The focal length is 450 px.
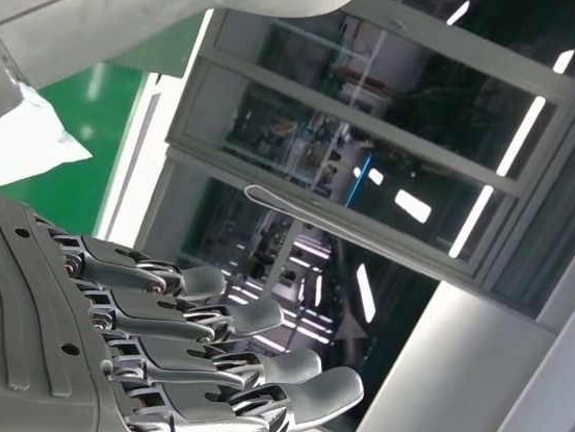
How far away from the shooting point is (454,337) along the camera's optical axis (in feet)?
9.232

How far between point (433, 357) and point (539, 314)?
665mm

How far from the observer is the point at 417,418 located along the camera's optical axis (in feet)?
9.526

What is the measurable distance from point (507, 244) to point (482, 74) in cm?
102.6

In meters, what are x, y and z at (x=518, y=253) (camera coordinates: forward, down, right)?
(2.743, 0.224, 1.374)

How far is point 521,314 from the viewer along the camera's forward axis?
2.730m

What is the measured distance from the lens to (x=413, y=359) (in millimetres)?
2878

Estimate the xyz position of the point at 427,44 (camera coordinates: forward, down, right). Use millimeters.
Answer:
(2757, -1035, 842)

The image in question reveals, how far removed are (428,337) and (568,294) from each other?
820 mm

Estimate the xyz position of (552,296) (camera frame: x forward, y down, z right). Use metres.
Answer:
(2.685, 0.468, 1.544)

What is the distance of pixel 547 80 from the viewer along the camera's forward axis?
264.7cm

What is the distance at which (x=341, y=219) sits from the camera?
2.838 m

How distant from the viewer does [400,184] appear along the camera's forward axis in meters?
2.912

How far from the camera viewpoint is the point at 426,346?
9.362 feet

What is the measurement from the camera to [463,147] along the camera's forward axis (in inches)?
111.72

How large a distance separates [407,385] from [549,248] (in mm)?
1200

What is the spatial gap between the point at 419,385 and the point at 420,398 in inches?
3.26
